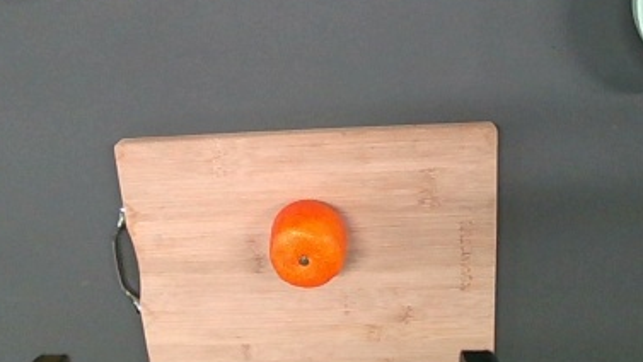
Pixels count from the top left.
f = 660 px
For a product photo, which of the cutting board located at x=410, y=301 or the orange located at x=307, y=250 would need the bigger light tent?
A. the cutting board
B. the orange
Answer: A.
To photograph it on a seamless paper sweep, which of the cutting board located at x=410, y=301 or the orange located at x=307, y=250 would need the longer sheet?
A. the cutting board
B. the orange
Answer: A.
